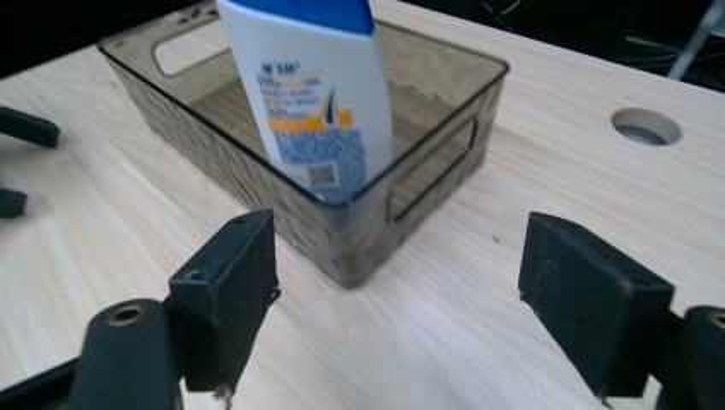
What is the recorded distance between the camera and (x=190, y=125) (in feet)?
0.754

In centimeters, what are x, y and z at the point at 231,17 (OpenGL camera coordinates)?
(-4.6, 6.6, -13.1)

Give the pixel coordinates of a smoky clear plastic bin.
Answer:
(445,94)

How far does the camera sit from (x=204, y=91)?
0.355 m

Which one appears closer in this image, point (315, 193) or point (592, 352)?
point (592, 352)

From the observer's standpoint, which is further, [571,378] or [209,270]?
[571,378]

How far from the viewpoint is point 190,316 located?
6.6 cm

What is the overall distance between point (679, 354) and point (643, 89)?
0.354 metres

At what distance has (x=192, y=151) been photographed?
0.272 metres

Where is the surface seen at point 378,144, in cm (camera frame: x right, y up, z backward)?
(0.8, 2.7, -17.0)

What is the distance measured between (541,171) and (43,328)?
0.336 metres

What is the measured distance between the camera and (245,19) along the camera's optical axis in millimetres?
130

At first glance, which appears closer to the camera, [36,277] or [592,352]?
[592,352]

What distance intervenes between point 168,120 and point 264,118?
0.143m

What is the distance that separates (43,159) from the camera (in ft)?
1.042

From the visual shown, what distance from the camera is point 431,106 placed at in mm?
291

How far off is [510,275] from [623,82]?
0.243m

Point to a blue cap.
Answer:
(317, 11)

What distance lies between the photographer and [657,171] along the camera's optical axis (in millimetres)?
262
